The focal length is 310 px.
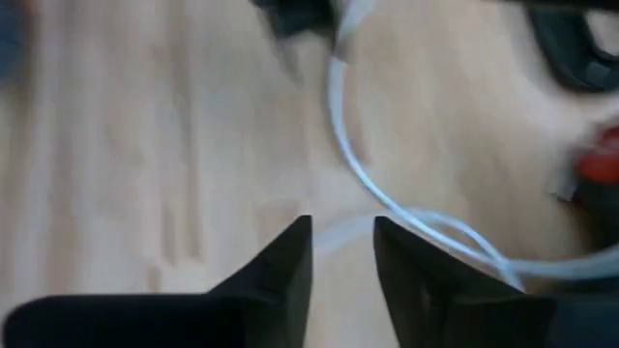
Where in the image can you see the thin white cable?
(353, 165)

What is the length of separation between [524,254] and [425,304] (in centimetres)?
17.9

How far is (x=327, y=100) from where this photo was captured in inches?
9.41

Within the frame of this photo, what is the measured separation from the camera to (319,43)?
24.9 cm

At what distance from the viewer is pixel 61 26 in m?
0.282

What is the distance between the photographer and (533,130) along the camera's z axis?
0.217 metres

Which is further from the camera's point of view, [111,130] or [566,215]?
[111,130]

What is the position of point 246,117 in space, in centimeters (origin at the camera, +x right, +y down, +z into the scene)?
(-5.4, -4.5, 24.4)

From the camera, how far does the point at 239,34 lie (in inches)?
10.19

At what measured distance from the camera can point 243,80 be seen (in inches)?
9.86

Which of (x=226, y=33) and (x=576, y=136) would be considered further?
(x=226, y=33)

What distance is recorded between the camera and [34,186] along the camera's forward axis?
0.837 feet

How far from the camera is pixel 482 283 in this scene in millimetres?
61

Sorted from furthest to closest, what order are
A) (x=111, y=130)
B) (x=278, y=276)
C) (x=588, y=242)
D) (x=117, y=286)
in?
(x=111, y=130)
(x=117, y=286)
(x=588, y=242)
(x=278, y=276)

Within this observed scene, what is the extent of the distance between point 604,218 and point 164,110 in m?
0.304

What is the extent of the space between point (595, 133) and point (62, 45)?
434mm

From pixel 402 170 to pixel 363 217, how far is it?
0.044m

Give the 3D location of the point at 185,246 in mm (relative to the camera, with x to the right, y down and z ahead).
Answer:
(-97, 53, 231)
